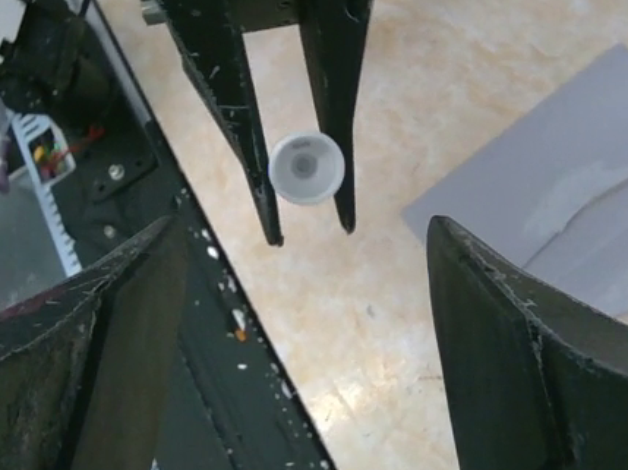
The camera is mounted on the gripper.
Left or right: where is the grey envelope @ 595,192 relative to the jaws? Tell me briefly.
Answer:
From the hand's current position, the grey envelope @ 595,192 is to the right.
